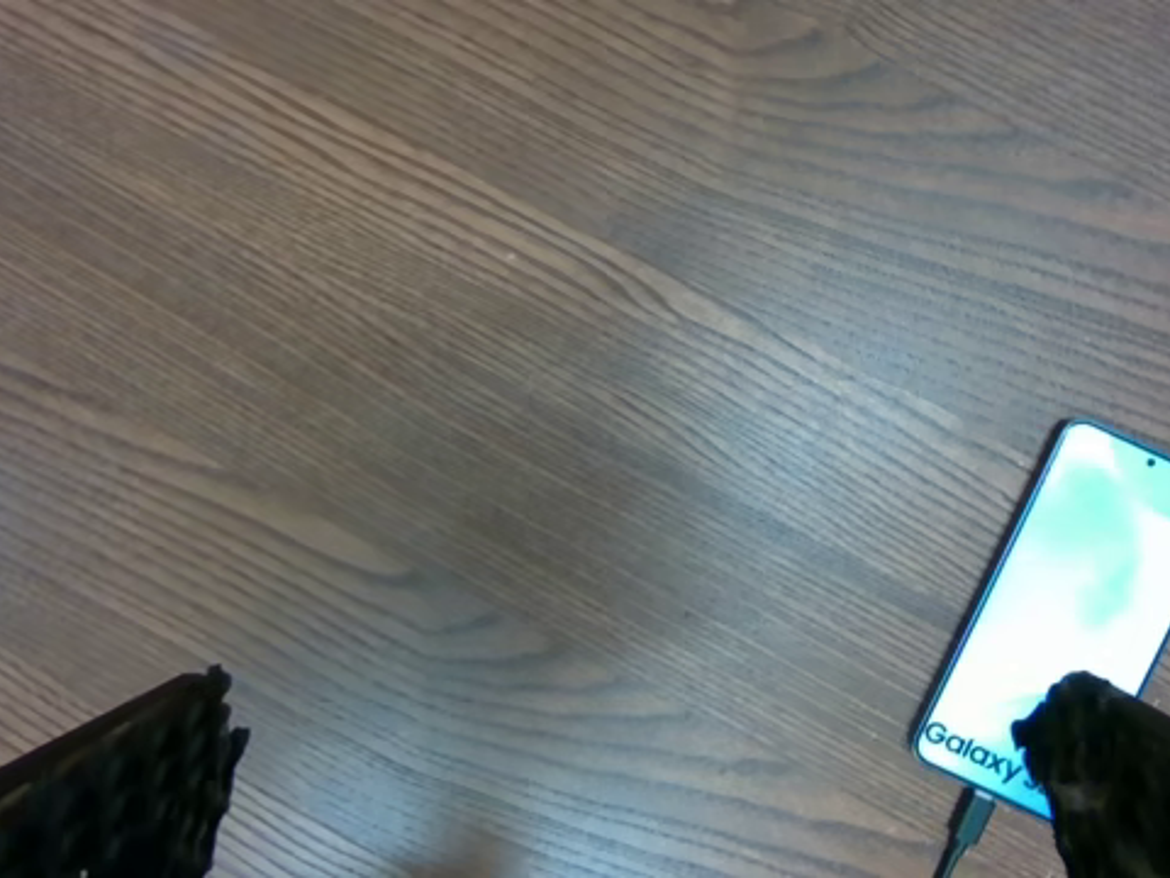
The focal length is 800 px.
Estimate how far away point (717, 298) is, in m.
0.336
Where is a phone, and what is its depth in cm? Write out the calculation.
Position in the image: (1124, 515)
Edge pixels: (989, 791), (1153, 453)
Apparent span = sqrt((1153 - 989)**2 + (791 - 453)**2) = 376 px
Actual span ~ 15.6 cm
Distance = focal length * actual span / apparent span = 800 * 15.6 / 376 = 33.2 cm
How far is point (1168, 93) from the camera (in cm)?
32.7
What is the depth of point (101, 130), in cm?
34.5
